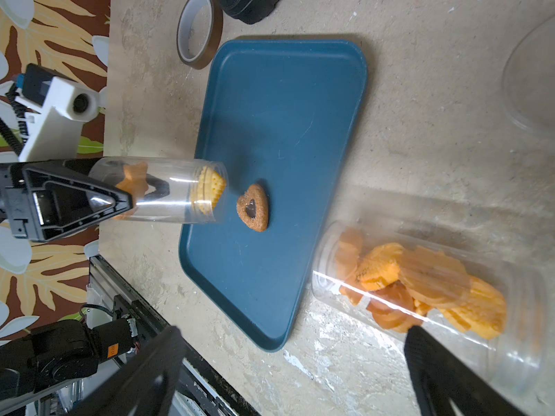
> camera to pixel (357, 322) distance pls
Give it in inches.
8.3 inches
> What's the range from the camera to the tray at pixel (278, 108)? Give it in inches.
10.2 inches
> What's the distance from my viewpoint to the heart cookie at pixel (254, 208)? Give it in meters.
0.267 meters
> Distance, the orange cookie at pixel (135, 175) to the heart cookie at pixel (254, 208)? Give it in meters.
0.122 meters
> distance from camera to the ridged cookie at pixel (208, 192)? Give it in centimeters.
23.5 centimeters
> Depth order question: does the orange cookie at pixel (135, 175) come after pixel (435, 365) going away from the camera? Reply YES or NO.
YES
